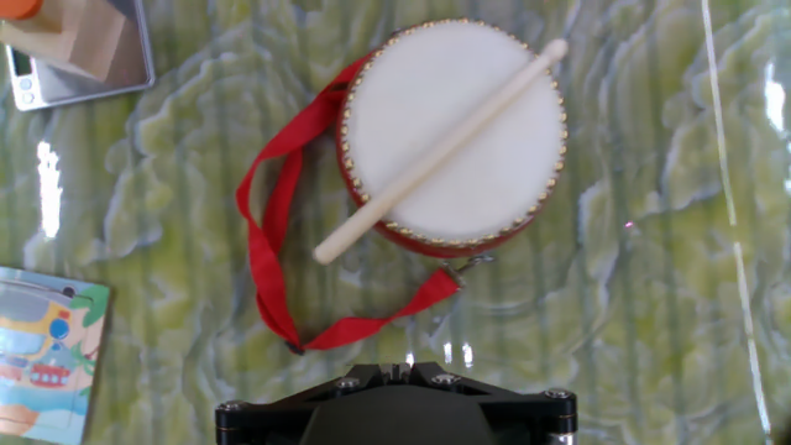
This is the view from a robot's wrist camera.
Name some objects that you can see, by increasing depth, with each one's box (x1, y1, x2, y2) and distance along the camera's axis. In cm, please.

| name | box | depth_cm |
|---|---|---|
| wooden drumstick | [314, 40, 569, 265] | 39.4 |
| red and white drum | [337, 19, 567, 257] | 39.9 |
| wooden block | [0, 0, 137, 82] | 44.8 |
| silver digital scale | [6, 0, 154, 111] | 49.9 |
| colorful children's book | [0, 267, 110, 445] | 50.2 |

